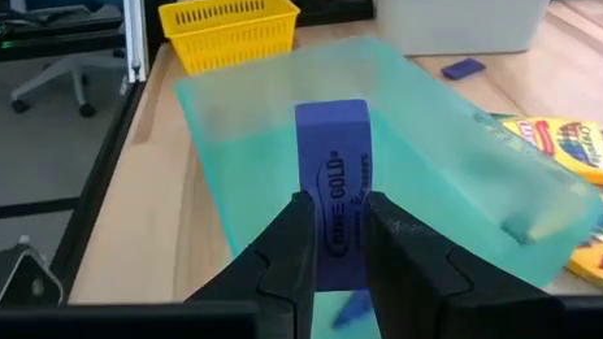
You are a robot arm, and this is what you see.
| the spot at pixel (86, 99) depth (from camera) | 2.150 m |
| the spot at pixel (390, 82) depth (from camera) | 0.389 m |
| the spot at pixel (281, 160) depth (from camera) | 0.359 m |
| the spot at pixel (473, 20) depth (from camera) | 0.456 m |
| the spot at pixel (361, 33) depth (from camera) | 0.554 m |
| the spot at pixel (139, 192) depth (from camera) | 0.343 m |
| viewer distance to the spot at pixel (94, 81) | 2.316 m |
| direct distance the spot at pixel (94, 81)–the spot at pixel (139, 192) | 2.276 m |
